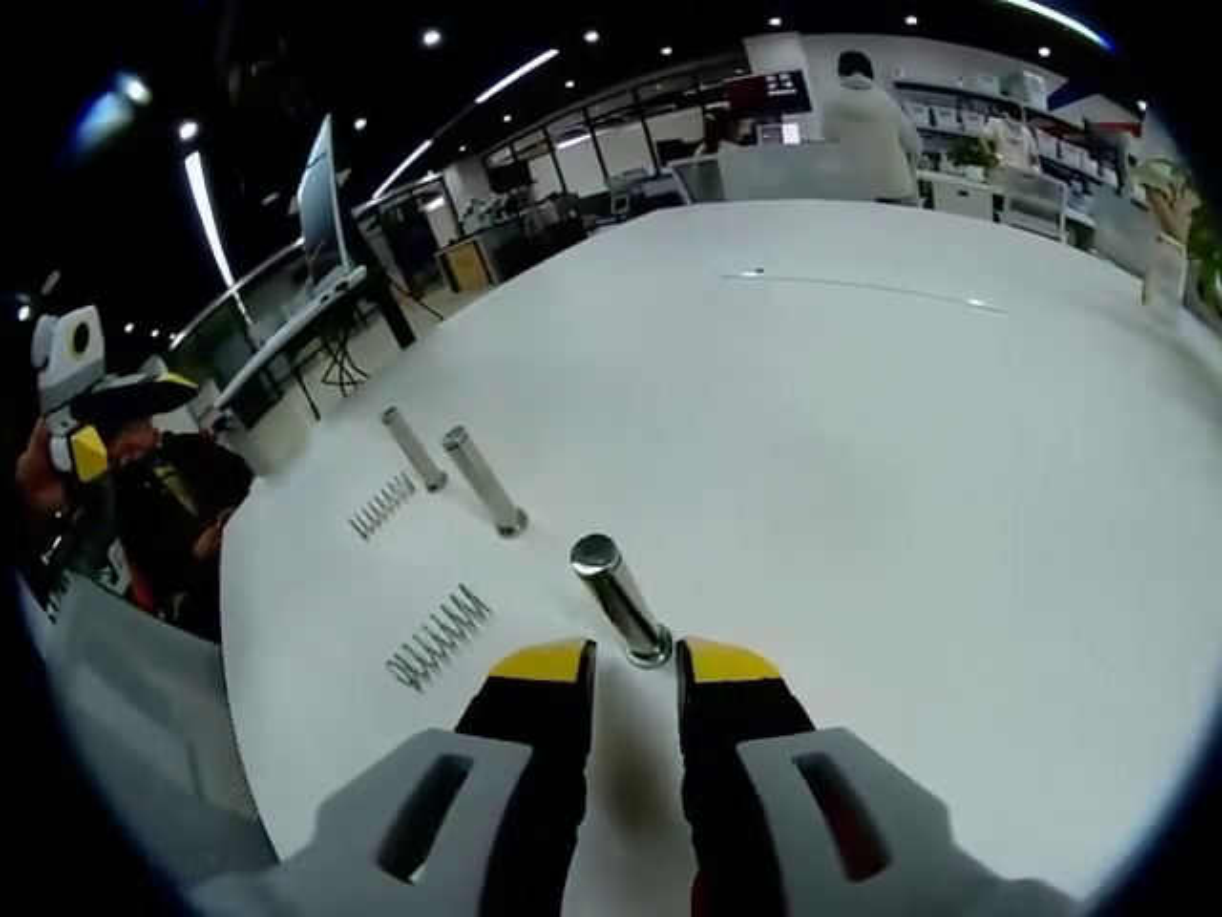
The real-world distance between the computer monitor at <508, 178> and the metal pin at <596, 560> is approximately 5412 millimetres.
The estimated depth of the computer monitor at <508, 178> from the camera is 3901 millimetres.
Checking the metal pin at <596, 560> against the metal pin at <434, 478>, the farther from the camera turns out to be the metal pin at <434, 478>.
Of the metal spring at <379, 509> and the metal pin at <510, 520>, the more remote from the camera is the metal spring.
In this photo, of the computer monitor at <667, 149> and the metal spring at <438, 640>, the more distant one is the computer monitor.
